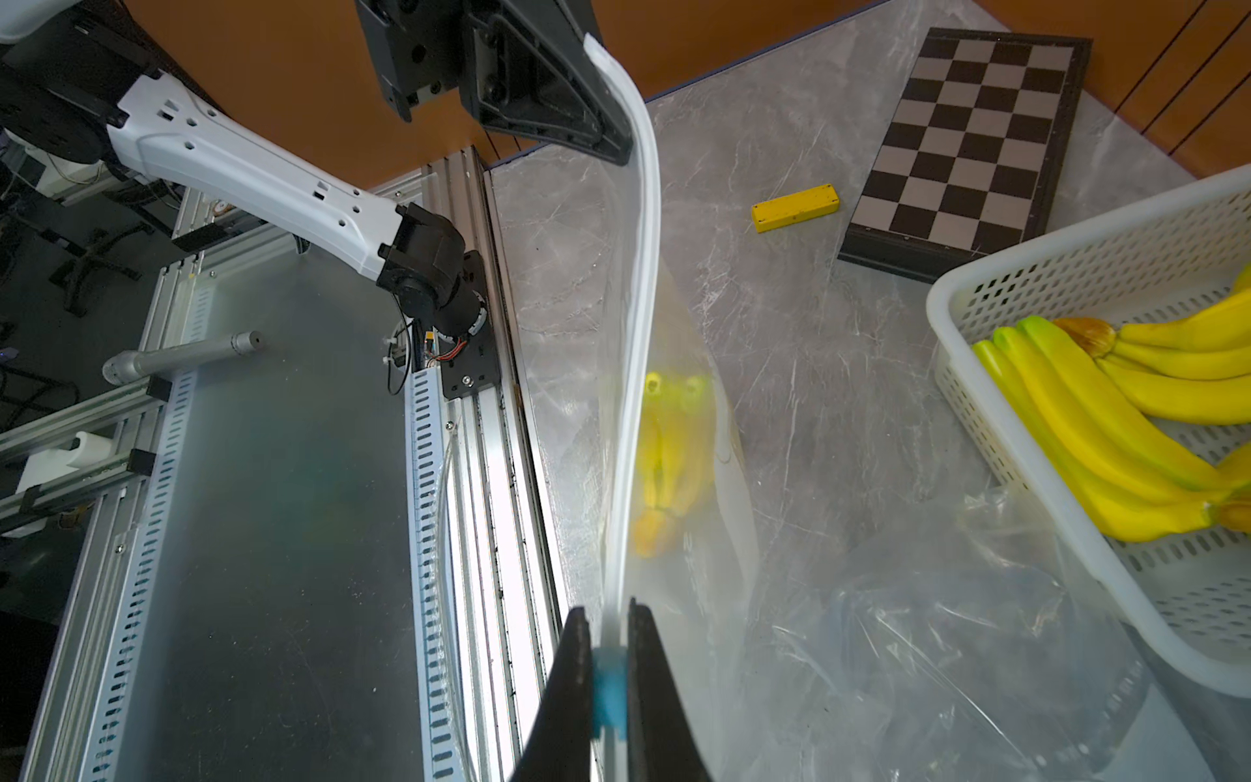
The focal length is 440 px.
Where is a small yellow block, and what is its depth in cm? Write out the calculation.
Pixel: (797, 207)
Edges: (753, 219), (837, 196)
Apparent size = sqrt((837 - 753)**2 + (219 - 196)**2) = 87 px
Real size ~ 9.6 cm
Distance = focal length * real size / apparent size = 440 * 9.6 / 87 = 48.6 cm
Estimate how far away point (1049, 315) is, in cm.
38.6
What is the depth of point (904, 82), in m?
0.566
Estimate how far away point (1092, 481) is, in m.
0.320
